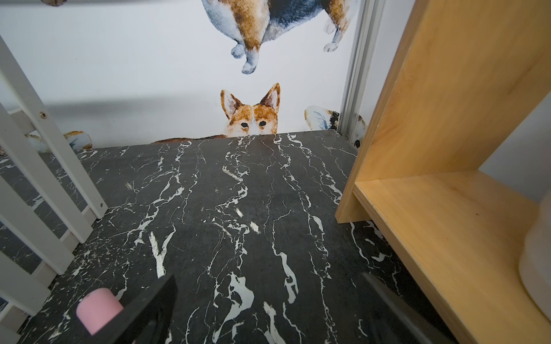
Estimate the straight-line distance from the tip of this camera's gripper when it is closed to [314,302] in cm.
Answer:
12.1

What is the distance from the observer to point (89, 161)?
1.333 ft

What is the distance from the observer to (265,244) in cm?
23.9

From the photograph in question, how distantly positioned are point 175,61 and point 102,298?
410 mm

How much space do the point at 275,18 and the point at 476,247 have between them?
45.4 centimetres

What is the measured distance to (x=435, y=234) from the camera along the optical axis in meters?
0.15

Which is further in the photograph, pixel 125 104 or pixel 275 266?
pixel 125 104

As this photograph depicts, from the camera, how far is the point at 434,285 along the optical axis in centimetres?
12.5

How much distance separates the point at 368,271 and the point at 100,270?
298 mm

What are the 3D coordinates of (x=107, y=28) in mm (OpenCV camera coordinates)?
(-305, -260, 368)

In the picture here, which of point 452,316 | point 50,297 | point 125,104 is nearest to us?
point 452,316

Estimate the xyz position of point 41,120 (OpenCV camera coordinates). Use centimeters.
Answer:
(-24.2, -5.4, 20.7)

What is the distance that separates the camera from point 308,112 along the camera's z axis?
50.7 centimetres

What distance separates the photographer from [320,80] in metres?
0.47

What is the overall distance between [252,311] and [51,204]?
24.3 cm

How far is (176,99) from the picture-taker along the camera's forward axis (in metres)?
0.45

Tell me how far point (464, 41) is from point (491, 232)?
0.14 meters

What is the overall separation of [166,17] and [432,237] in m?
0.51

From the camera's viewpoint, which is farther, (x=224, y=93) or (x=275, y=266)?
(x=224, y=93)

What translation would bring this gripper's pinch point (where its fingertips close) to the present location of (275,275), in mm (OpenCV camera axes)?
(4, 51, 114)

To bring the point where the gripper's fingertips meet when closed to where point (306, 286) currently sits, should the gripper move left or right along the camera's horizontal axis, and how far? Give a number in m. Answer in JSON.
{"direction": "right", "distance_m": 0.036}

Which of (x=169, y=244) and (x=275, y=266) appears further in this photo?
(x=169, y=244)

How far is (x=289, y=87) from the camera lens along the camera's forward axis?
0.47 m

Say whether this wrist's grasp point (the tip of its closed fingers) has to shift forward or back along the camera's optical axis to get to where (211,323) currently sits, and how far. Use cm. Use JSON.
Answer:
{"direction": "back", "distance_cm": 2.6}

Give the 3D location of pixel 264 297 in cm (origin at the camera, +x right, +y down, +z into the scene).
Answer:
(-0.2, 11.4, 19.2)

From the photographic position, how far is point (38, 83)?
0.40m

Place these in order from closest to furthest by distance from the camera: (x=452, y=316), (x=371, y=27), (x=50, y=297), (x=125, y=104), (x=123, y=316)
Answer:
(x=123, y=316), (x=452, y=316), (x=50, y=297), (x=371, y=27), (x=125, y=104)
